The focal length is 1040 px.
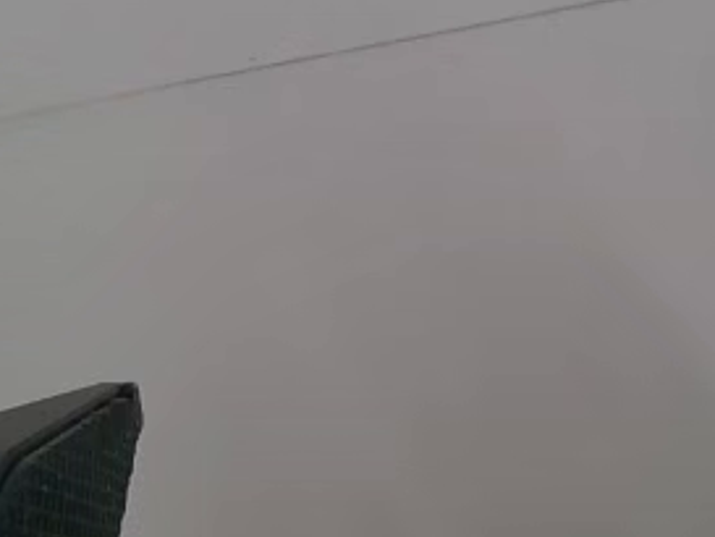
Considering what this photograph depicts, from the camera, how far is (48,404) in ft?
0.309

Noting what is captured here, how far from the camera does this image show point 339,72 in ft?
0.957

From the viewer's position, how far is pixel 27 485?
74mm

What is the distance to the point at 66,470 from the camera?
3.23 inches
